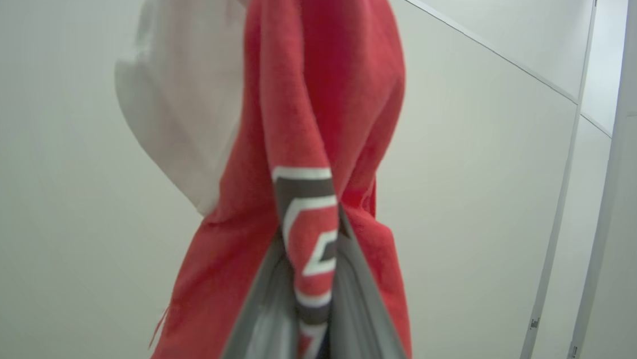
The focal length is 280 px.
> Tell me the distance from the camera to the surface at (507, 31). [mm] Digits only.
798
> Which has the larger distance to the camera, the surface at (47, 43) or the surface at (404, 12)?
surface at (404, 12)
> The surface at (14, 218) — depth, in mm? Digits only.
411
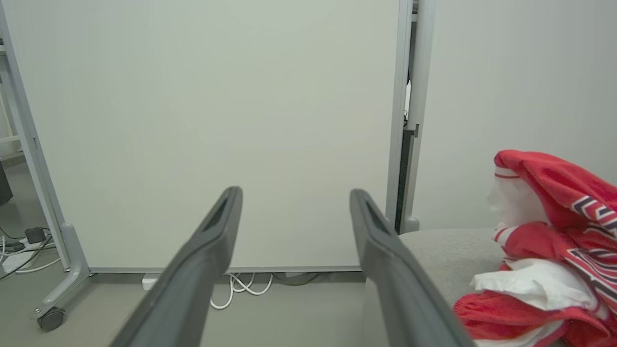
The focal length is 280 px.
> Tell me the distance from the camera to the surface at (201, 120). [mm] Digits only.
689
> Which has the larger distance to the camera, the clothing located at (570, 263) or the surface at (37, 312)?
surface at (37, 312)
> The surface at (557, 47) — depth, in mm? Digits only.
624
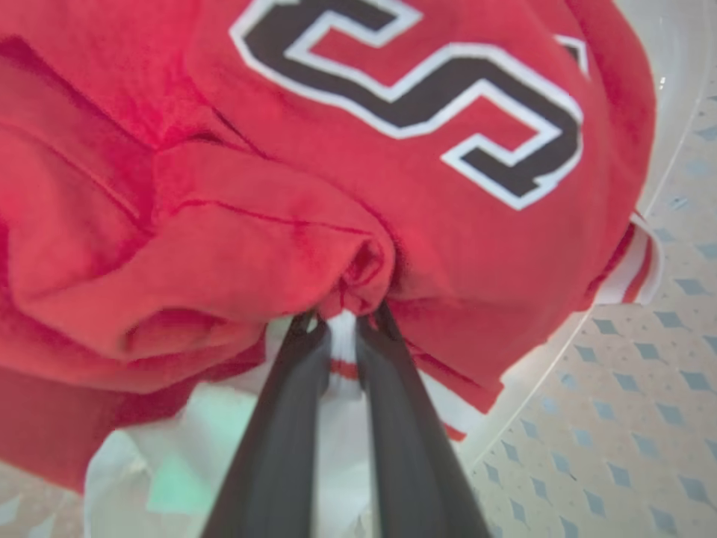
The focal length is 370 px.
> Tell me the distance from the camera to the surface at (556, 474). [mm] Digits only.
118
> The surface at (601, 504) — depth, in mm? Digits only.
104
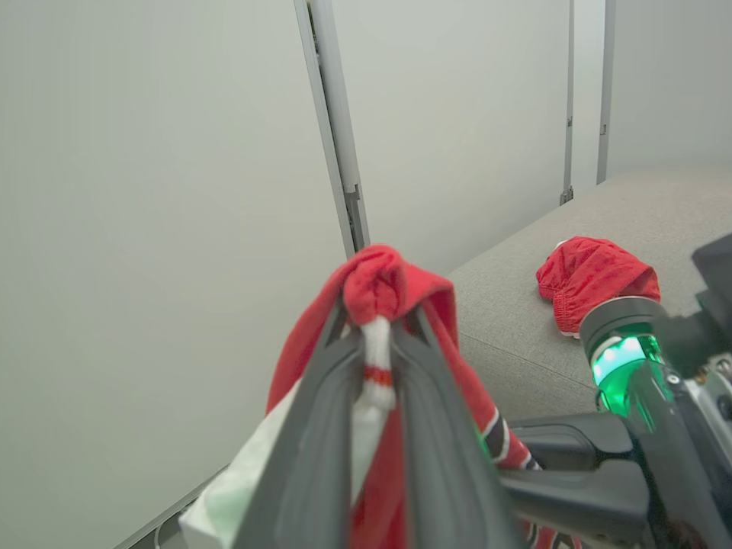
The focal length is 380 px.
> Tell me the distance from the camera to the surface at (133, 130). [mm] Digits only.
515
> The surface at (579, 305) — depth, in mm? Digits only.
415
